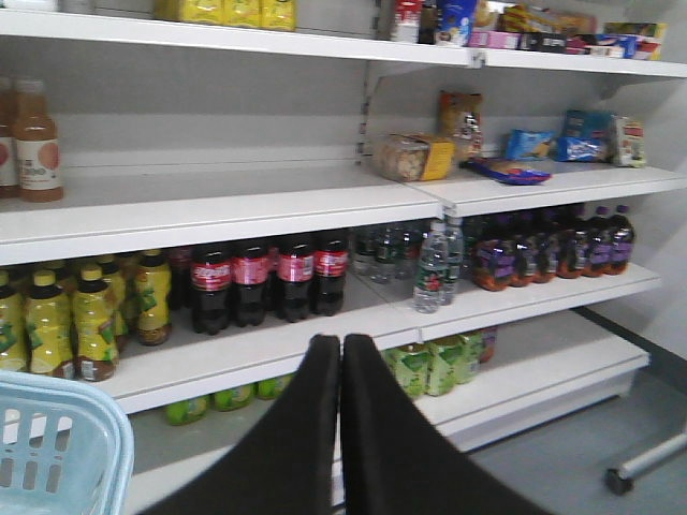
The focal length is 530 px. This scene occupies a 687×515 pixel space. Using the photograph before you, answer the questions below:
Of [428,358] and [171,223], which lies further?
[428,358]

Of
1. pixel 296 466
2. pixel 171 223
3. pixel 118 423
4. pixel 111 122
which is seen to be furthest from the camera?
pixel 111 122

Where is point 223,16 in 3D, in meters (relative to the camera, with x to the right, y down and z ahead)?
(-0.184, -0.357, 0.845)

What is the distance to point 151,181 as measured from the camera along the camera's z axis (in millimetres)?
1059

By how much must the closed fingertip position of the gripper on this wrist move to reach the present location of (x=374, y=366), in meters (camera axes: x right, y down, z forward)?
(0.006, -0.007, -0.020)

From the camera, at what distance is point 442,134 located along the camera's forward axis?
4.760 ft

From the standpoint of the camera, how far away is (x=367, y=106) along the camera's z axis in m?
1.322

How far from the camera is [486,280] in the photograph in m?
1.420

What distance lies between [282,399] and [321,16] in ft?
3.969

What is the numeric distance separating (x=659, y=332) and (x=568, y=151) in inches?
30.18

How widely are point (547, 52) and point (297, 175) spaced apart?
592 millimetres

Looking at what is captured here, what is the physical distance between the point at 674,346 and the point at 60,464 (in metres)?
1.974

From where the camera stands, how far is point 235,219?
2.954 ft

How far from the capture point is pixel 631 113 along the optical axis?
184.6cm

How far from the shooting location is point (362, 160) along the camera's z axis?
1368mm

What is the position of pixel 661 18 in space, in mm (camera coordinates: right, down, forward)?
(1022, -711, 1692)

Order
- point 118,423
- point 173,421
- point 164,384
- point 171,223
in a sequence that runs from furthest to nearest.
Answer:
point 173,421 → point 164,384 → point 171,223 → point 118,423

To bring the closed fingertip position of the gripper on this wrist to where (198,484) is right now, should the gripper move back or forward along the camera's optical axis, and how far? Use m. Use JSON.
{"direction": "back", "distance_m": 0.057}

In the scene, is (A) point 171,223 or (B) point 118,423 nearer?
(B) point 118,423

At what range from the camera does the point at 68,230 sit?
0.796 m

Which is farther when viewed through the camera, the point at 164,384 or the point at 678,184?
the point at 678,184

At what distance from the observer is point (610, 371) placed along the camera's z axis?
160.7cm

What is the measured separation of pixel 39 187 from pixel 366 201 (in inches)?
22.90

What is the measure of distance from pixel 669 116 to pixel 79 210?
1765 millimetres

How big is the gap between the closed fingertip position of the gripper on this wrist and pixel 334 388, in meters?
0.029

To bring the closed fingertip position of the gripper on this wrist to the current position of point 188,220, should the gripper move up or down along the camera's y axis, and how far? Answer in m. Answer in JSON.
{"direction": "up", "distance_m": 0.065}

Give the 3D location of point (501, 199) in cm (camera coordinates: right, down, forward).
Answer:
(35.3, -9.3, 116.4)
